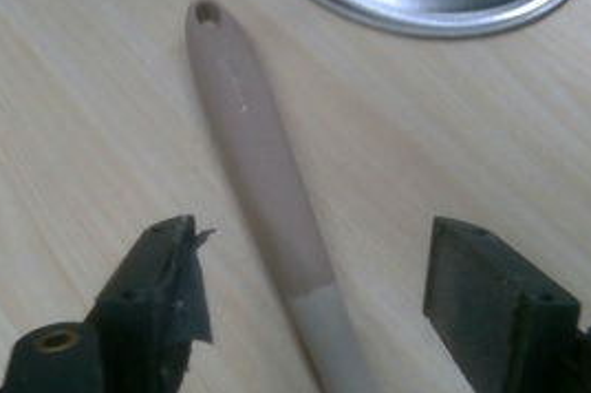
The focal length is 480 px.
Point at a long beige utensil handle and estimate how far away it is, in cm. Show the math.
Position in the image: (261, 146)
Opposite edges: (261, 256), (321, 234)
Size in pixels = sqrt((321 - 261)^2 + (256 - 234)^2) = 64 px
Actual size: about 2.0 cm
Depth = focal length * actual size / size in pixels = 480 * 2.0 / 64 = 15.0 cm
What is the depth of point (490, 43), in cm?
18.4
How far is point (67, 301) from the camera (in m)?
0.15
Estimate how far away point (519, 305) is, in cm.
7.0
